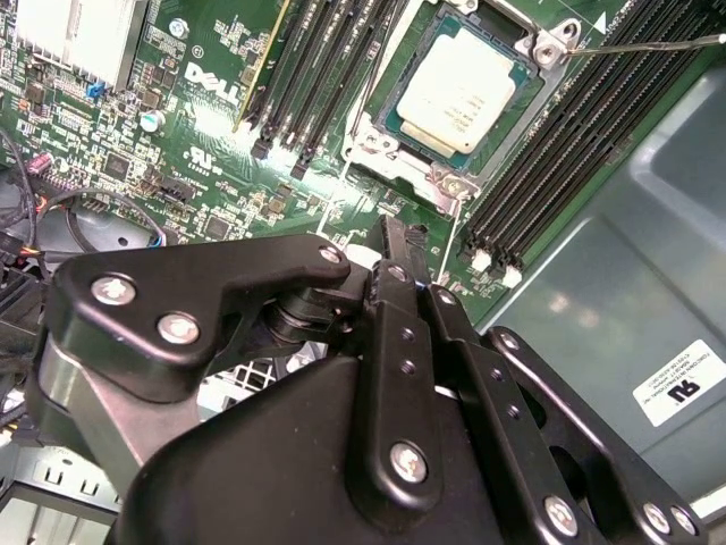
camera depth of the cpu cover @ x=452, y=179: 22.3 centimeters.
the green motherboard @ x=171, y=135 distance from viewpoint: 22.2 centimeters.
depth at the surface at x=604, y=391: 17.5 centimeters.
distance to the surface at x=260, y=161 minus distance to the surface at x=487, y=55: 3.6 centimeters.
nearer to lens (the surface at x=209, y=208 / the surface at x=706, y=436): The surface at x=706, y=436.
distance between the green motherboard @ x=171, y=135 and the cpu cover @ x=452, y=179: 14.1 centimeters.
